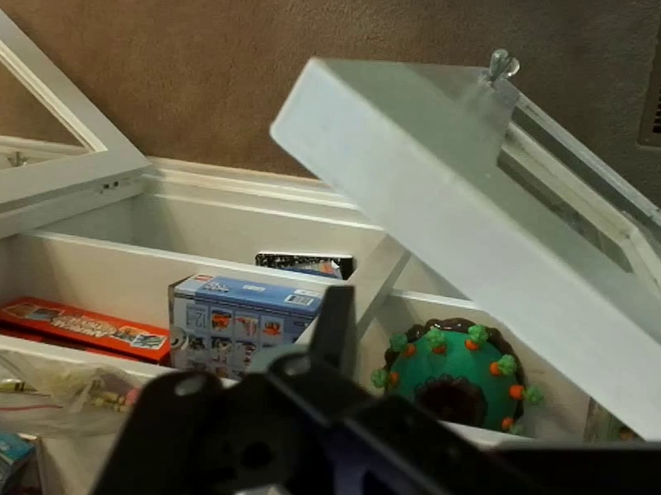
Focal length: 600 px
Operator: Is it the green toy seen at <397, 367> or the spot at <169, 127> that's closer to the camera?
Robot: green toy seen at <397, 367>
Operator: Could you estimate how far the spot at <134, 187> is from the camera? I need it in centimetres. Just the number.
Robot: 117.7
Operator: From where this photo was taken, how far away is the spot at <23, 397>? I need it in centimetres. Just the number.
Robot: 47.6
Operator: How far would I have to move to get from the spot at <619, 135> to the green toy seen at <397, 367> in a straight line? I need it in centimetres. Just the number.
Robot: 60.8
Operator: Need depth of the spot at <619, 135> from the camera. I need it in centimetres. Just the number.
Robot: 102.5
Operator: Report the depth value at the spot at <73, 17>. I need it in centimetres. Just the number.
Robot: 126.7
